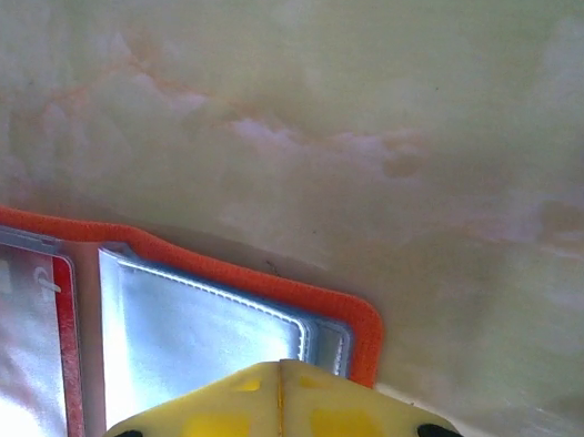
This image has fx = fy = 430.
What distance separates the spot at (133,17) from the wallet at (247,267)?
6.7 cm
Who is nearer to the camera, the red card at (2,323) or the wallet at (247,267)?
The wallet
depth from camera for the spot at (222,319)
10.4 cm
